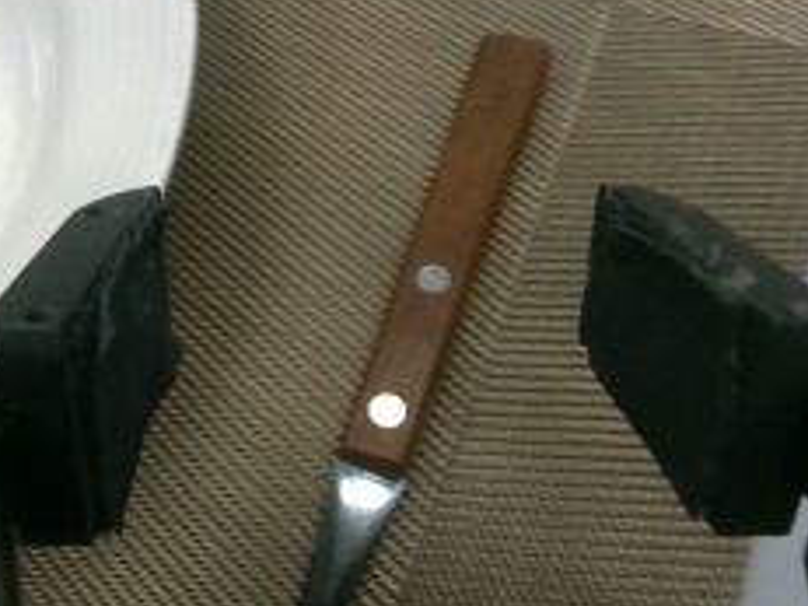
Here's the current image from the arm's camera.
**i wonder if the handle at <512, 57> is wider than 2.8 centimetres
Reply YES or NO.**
NO

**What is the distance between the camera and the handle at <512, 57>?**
0.166 metres

